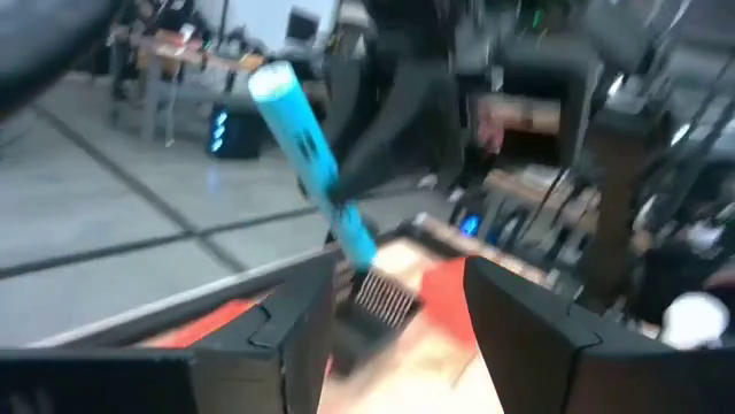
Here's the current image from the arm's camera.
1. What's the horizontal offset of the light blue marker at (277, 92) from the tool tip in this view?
44 mm to the left
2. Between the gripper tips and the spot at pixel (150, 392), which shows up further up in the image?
the gripper tips
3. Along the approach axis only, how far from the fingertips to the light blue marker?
approx. 45 mm
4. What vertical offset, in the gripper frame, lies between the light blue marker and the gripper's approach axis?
49 mm up
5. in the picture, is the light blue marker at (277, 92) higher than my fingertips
yes
